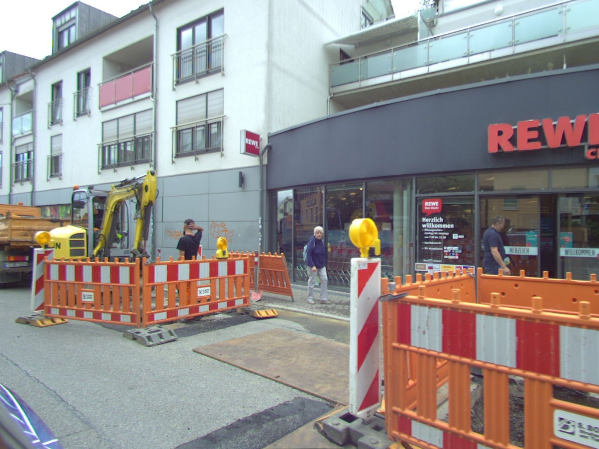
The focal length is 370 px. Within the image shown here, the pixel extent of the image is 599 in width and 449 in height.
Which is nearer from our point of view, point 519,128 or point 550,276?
point 550,276

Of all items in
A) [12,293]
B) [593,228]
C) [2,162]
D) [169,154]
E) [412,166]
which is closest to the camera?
[412,166]

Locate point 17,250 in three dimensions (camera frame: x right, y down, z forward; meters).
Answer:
(-7.62, 0.68, 10.47)

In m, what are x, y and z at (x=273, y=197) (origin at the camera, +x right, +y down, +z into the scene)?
(-0.82, -0.84, 12.15)

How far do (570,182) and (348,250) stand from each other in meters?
6.28

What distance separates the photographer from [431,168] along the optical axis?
25.9ft

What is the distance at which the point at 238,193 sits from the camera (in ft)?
41.3

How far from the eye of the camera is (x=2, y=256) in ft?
35.0

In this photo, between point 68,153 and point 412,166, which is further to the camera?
point 68,153

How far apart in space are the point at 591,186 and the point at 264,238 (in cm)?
843

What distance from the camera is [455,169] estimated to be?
25.4 ft

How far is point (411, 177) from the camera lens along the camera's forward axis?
853 centimetres

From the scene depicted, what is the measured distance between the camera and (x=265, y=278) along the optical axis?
8.68m

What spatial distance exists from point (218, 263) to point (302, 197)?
35.3 feet

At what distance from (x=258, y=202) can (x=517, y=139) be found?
7.54 meters

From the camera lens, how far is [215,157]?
43.7 feet

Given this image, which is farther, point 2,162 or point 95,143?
point 2,162

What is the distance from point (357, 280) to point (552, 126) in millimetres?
6494

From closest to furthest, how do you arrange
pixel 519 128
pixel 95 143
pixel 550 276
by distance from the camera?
pixel 550 276, pixel 519 128, pixel 95 143

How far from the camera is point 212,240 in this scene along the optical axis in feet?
43.5

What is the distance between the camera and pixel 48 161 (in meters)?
20.9

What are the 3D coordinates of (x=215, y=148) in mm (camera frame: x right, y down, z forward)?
(-2983, -2633, 13449)

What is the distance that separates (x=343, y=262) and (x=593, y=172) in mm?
6859
